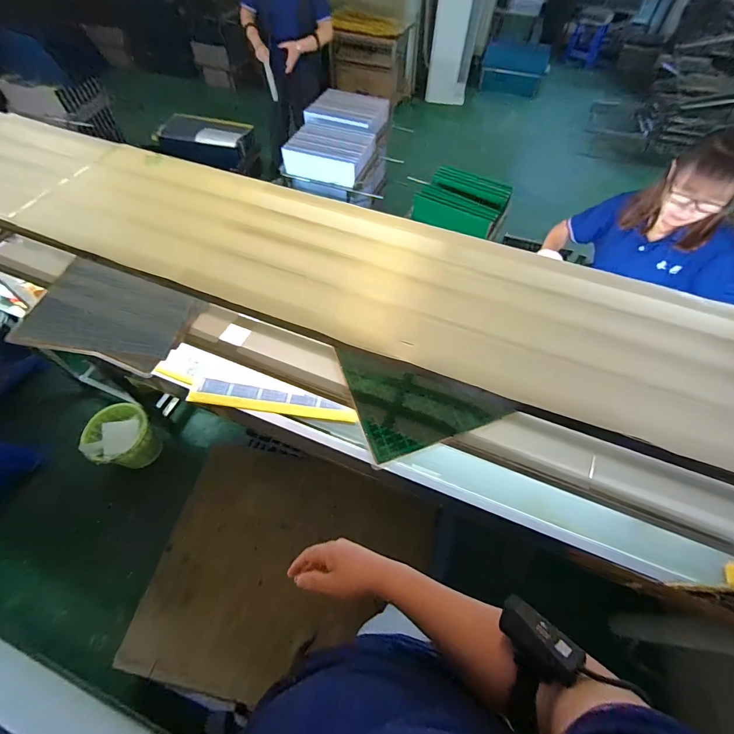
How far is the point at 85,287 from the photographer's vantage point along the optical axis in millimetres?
771

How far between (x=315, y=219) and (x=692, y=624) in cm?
163.7

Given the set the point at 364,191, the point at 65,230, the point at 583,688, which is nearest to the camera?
the point at 583,688

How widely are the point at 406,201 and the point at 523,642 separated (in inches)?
94.03

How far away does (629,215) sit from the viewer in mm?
1108

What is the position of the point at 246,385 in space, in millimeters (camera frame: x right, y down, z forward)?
(-346, 53, 1022)

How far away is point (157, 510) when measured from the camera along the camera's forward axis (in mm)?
1556

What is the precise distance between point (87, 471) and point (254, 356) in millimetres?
1348

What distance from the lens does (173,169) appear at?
72.3 cm

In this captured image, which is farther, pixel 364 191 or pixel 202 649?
pixel 364 191

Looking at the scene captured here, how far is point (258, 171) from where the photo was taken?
2510mm

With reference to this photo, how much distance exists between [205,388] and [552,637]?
943mm

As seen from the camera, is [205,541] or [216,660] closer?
[216,660]

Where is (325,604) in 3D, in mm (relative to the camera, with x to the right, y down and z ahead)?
(-144, 822, 1230)

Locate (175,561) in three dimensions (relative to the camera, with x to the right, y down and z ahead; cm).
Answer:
(-69.4, 70.5, 128.8)

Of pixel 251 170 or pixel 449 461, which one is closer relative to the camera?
pixel 449 461

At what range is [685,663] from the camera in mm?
1141

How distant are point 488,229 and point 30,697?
2.22 m

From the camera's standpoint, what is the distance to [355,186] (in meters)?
1.84

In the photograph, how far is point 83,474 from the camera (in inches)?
59.76

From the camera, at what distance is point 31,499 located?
1423 millimetres

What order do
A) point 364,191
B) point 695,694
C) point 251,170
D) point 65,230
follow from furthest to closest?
point 251,170, point 364,191, point 695,694, point 65,230

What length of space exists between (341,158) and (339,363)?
1510mm
